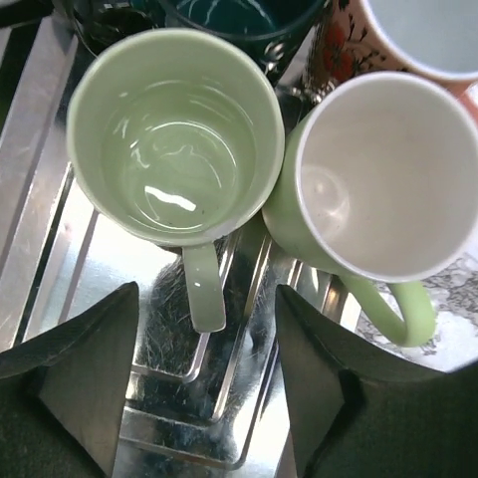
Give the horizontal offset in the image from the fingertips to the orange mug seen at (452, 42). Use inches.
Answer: 4 inches right
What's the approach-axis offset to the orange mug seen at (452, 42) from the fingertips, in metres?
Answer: 0.10 metres
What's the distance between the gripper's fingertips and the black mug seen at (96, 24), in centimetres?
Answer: 14 centimetres
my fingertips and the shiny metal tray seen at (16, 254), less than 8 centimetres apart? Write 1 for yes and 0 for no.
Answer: 0
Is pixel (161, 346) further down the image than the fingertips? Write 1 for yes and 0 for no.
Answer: 1
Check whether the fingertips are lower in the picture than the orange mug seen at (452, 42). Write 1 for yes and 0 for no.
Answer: 1
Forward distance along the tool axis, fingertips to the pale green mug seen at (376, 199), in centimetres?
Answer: 7 centimetres
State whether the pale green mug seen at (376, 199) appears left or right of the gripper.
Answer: right
